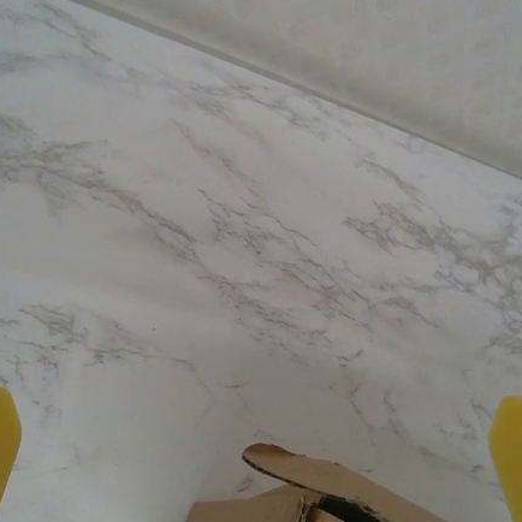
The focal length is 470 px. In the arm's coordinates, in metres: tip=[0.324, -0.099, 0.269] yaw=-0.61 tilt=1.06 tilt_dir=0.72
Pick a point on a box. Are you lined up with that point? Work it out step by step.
Box: at (331, 515)
Where the gripper would land, going straight down: (100, 485)
Offset right in the picture ~ 0.075 m
Offset up in the picture ~ -0.016 m
Picture right, in the arm's axes = (cos(yaw), sin(yaw)) = (cos(-0.61), sin(-0.61)) = (0.820, -0.573)
Picture up, in the arm's axes = (-sin(yaw), cos(yaw)) = (0.573, 0.820)
Move = offset right * picture right + offset up * picture up = 0.075 * (0.820, -0.573) + (-0.016) * (0.573, 0.820) = (0.052, -0.056) m
Target = tip + move = (0.324, -0.099) + (0.052, -0.056) = (0.376, -0.155) m
Length of the move = sqrt(0.052**2 + (-0.056)**2) = 0.076 m
Lined up (within 0.02 m)? 0.076 >= 0.02, so no
